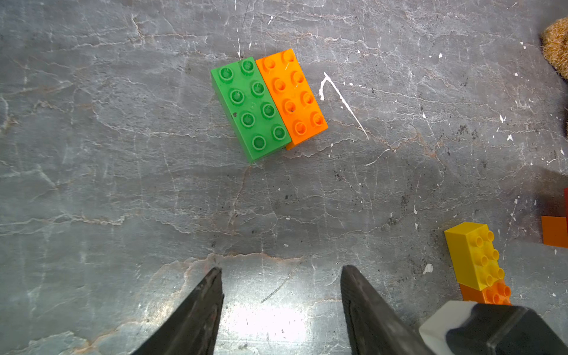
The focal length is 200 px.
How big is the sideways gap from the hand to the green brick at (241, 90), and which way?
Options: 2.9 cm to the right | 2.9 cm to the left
2.9 cm to the left
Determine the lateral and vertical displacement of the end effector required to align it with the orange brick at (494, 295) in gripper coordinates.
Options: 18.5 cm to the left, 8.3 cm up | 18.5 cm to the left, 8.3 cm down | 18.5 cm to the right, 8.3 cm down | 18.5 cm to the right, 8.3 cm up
18.5 cm to the right, 8.3 cm down
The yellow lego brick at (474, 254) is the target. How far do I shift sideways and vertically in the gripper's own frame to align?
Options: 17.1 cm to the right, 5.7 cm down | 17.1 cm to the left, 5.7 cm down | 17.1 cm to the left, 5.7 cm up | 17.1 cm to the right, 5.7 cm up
17.1 cm to the right, 5.7 cm down
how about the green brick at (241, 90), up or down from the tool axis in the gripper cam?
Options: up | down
up
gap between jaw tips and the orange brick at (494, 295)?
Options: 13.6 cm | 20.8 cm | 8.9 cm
20.8 cm
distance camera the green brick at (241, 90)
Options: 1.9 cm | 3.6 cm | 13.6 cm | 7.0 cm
13.6 cm
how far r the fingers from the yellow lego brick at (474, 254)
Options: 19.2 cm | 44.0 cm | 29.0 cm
19.2 cm
